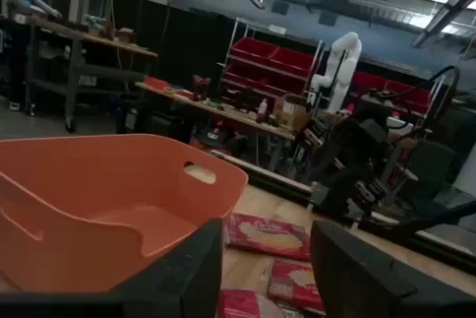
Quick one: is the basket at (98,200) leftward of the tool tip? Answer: yes
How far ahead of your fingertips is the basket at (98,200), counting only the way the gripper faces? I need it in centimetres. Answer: 29.1 centimetres
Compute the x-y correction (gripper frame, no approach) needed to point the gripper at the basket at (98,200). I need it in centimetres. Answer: left by 20.2 centimetres and down by 11.4 centimetres
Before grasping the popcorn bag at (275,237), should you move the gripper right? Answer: yes
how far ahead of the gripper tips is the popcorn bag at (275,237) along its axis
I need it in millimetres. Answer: 366 millimetres
